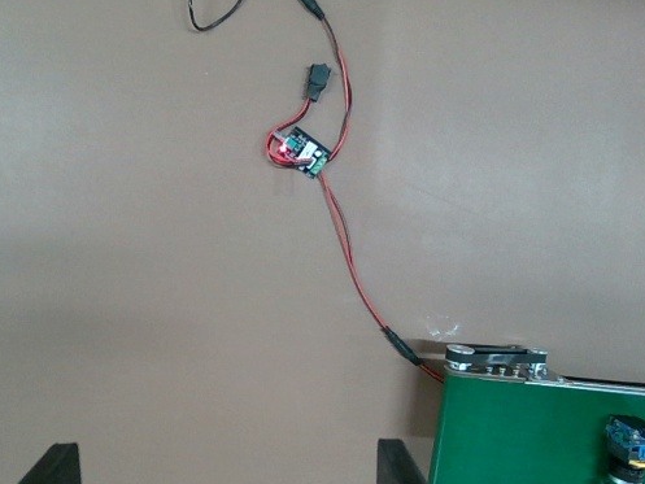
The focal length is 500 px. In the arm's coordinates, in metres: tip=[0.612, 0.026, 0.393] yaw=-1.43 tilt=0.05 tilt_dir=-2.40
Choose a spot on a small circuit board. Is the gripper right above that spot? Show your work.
Small circuit board: at (301, 153)
Going straight down, the gripper lands at: (244, 271)
Gap right in the image ≈ 0.064 m
Gap up in the image ≈ 0.126 m
Image right, in the arm's axes = (cos(yaw), sin(yaw)) = (cos(-1.43), sin(-1.43)) = (0.140, -0.990)
Image up, in the arm's axes = (-sin(yaw), cos(yaw)) = (0.990, 0.140)
Move = gap right · image right + gap up · image up = 0.064 · (0.140, -0.990) + 0.126 · (0.990, 0.140) = (0.134, -0.046) m
New position = tip + move = (0.612, 0.026) + (0.134, -0.046) = (0.746, -0.020) m
Length of the move = √(0.134² + (-0.046)²) = 0.142 m
Lined up (within 0.02 m)? 0.142 ≥ 0.02, so no
